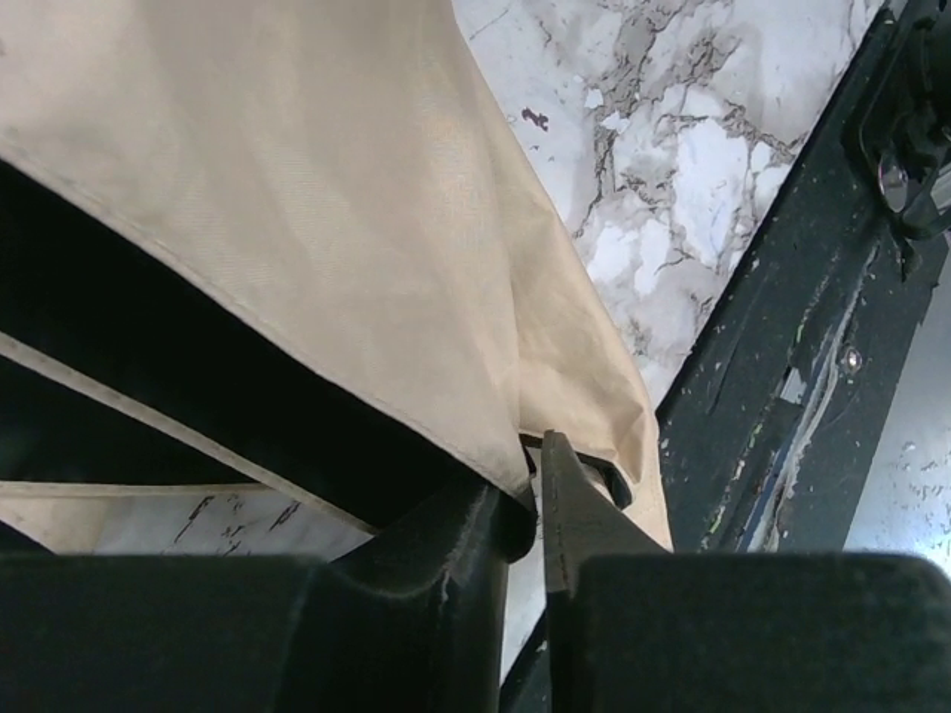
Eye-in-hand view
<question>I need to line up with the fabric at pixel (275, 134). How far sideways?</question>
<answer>Left 4.1 cm.</answer>
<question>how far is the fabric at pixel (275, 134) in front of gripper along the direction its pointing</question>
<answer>2.0 cm.</answer>
